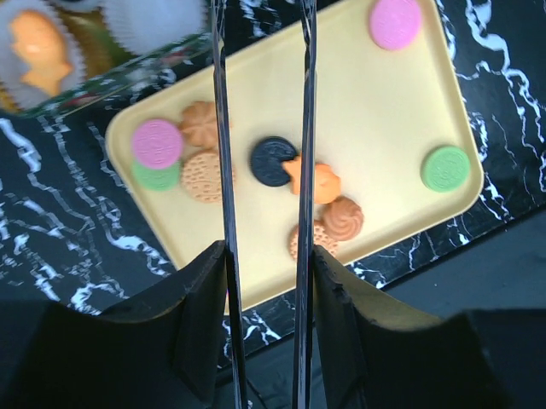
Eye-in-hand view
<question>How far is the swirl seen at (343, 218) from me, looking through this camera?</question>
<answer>Approx. 31.1 cm</answer>
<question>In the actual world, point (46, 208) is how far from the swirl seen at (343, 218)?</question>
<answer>Approx. 28.2 cm</answer>
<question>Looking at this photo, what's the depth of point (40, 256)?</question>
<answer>Approx. 32.6 cm</answer>
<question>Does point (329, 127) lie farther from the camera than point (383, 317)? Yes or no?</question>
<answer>Yes</answer>
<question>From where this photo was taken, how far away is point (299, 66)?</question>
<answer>Approx. 29.1 cm</answer>
